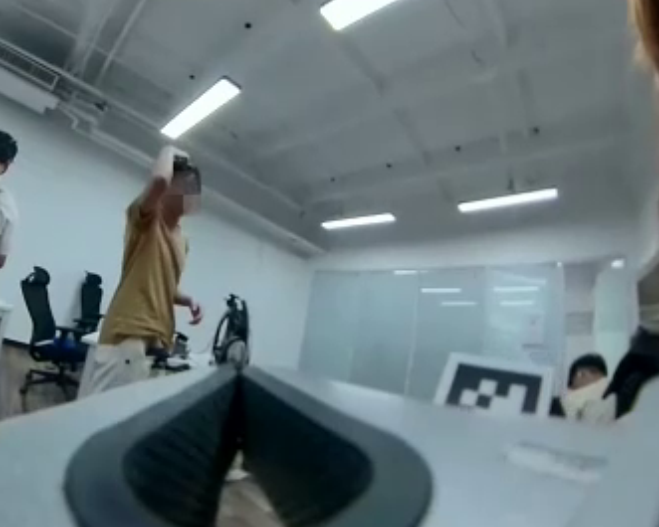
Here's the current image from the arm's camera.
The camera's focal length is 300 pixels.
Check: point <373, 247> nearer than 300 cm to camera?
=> no
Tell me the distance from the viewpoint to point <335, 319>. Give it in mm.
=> approximately 5186 mm
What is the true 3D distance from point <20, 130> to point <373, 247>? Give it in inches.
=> approximately 208.3 in
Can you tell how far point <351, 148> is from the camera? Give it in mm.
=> approximately 3904 mm
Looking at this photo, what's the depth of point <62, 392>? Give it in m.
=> approximately 1.619 m
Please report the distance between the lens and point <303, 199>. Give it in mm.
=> approximately 5096 mm
